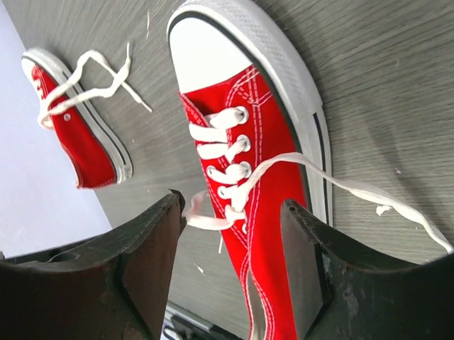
In a left-right mirrored copy of the photo, which side of the shoe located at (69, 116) is the red canvas sneaker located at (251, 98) on, right or left?
a: left b: right
-> a
Which way, left or right, should the view swing so the shot moves off the red canvas sneaker and onto the shoe?
a: right b: left
-> b
